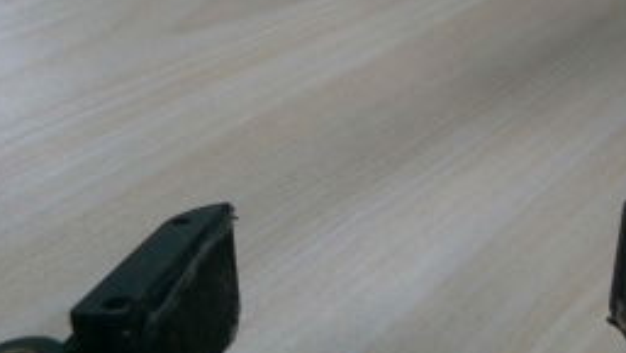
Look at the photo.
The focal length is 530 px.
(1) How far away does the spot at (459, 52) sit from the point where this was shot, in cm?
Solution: About 20.6 centimetres.
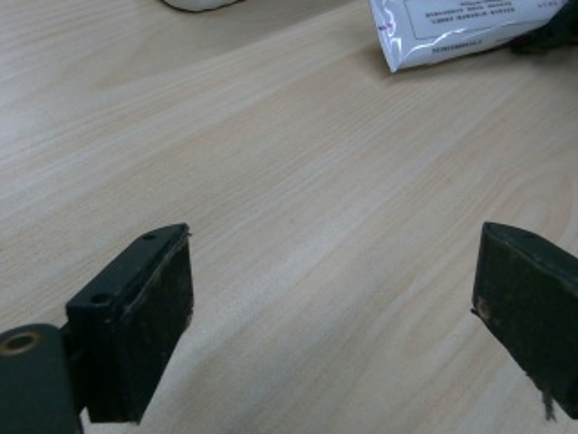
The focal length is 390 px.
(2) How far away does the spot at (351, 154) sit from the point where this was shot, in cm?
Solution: About 17.9 centimetres.
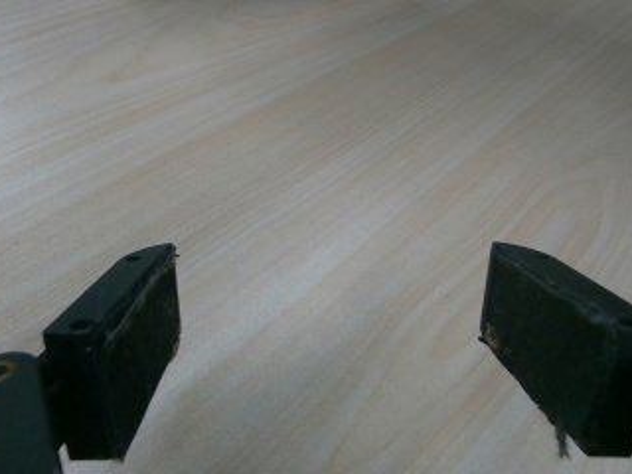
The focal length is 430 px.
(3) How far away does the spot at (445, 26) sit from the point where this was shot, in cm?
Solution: About 27.0 centimetres.
